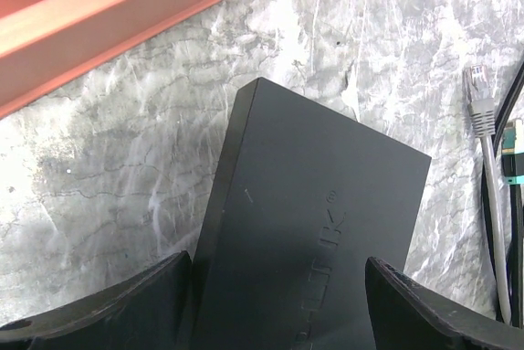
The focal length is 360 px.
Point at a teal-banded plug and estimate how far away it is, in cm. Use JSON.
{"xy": [514, 145], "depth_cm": 23.6}
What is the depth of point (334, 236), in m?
0.150
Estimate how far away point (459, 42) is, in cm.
21.7
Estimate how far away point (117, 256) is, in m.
0.141
